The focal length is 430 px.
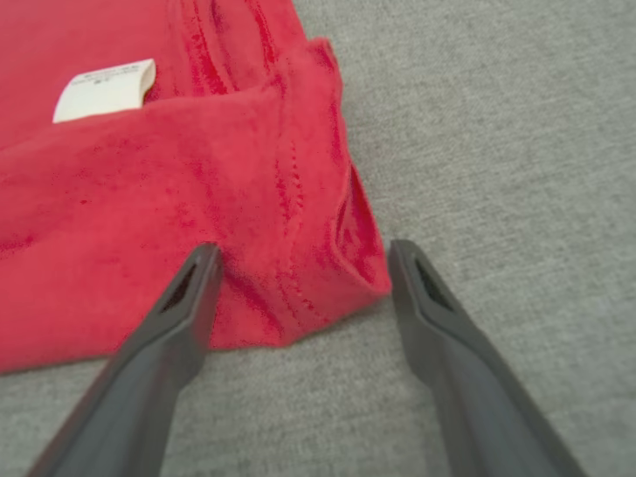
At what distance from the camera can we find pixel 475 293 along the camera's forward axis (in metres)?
0.10

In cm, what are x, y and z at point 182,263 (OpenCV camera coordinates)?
(-3.0, 0.6, 9.5)

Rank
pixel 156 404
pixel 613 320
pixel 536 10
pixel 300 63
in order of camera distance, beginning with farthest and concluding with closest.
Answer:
pixel 536 10 → pixel 300 63 → pixel 613 320 → pixel 156 404

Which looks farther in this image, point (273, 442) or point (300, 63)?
point (300, 63)

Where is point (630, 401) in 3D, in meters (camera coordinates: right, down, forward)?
(0.058, 0.030, 0.084)

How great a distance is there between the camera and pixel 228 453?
3.33 inches

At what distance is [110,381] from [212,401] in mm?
26

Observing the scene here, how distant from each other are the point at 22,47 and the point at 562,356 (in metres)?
0.20

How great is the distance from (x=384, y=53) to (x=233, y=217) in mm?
78

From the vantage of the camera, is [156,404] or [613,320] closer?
[156,404]

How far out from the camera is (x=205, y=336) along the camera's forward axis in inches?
3.45

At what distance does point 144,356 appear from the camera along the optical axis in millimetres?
73

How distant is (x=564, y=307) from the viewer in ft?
0.30

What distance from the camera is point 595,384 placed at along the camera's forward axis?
8.5cm

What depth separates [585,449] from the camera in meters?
0.08

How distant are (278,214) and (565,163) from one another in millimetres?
72

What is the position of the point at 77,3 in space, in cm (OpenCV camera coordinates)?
(-10.2, -10.0, 17.1)

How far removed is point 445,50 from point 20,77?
0.15m

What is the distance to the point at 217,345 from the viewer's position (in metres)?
0.09

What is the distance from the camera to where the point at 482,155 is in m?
0.11

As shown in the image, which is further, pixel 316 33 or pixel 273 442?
pixel 316 33

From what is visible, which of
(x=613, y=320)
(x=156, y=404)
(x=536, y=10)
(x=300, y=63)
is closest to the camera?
(x=156, y=404)

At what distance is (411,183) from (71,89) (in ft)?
0.36
